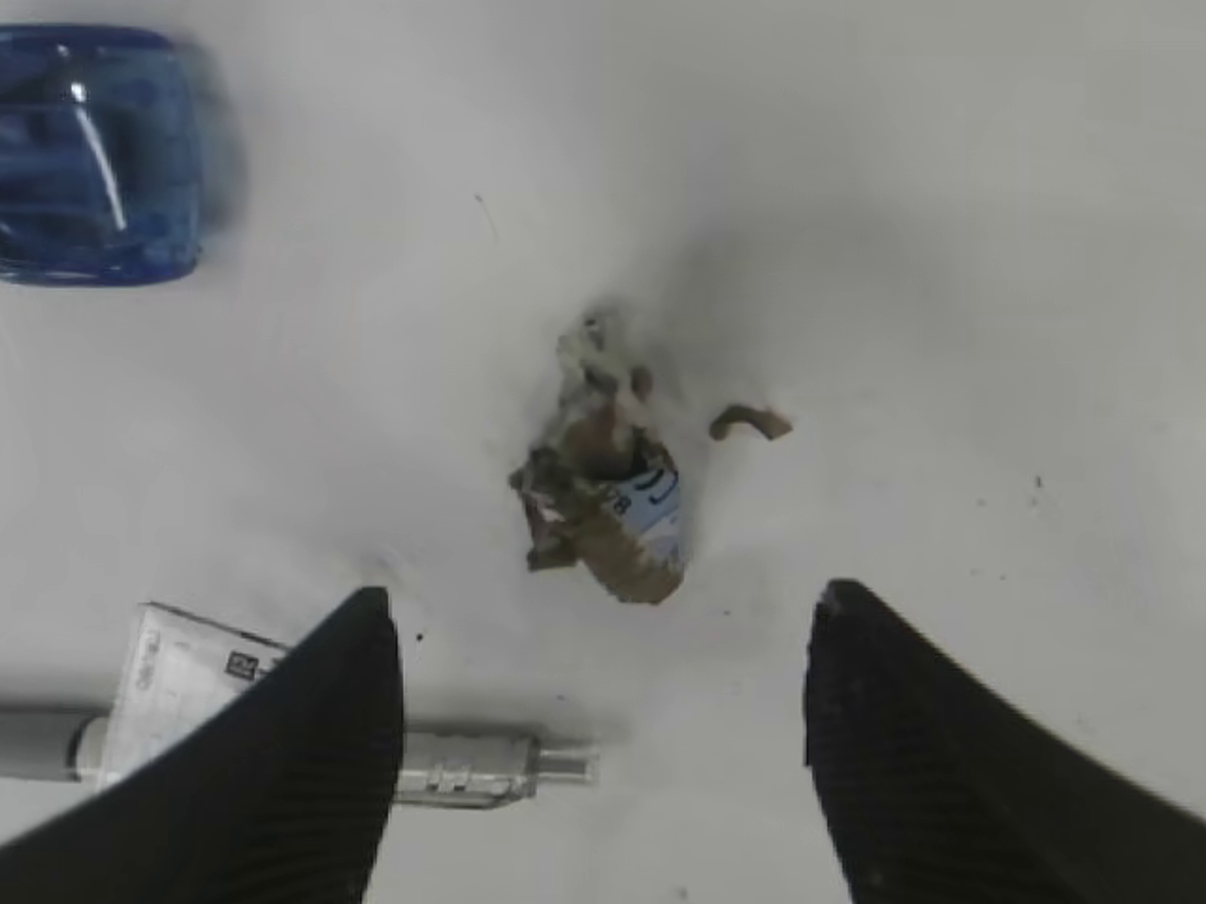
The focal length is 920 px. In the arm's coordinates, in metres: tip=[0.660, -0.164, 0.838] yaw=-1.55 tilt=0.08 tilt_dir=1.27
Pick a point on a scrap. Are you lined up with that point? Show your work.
Scrap: at (607, 494)
Where the gripper would land: (604, 540)
Error right in the image ≈ 0.000 m
Error up in the image ≈ 0.007 m
Image right, in the arm's axes = (cos(yaw), sin(yaw)) = (cos(-1.55), sin(-1.55)) = (0.021, -1.000)
Image up, in the arm's axes = (-sin(yaw), cos(yaw)) = (1.000, 0.021)
Move = error right × image right + error up × image up = 0.000 × (0.021, -1.000) + 0.007 × (1.000, 0.021) = (0.007, 0.000) m
New position = tip + move = (0.660, -0.164) + (0.007, 0.000) = (0.667, -0.164) m
Distance to move = √(0.007² + 0.000²) = 0.007 m
Lined up (within 0.02 m)? 0.007 < 0.02, so yes
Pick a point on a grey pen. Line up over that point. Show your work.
Grey pen: at (473, 769)
Where the gripper would land: (604, 540)
Error right in the image ≈ -0.024 m
Error up in the image ≈ -0.055 m
Image right, in the arm's axes = (cos(yaw), sin(yaw)) = (cos(-1.55), sin(-1.55)) = (0.021, -1.000)
Image up, in the arm's axes = (-sin(yaw), cos(yaw)) = (1.000, 0.021)
Move = error right × image right + error up × image up = -0.024 × (0.021, -1.000) + (-0.055) × (1.000, 0.021) = (-0.056, 0.023) m
New position = tip + move = (0.660, -0.164) + (-0.056, 0.023) = (0.604, -0.141) m
Distance to move = √((-0.056)² + 0.023²) = 0.061 m
Lined up already (within 0.02 m)? 0.061 ≥ 0.02, so no
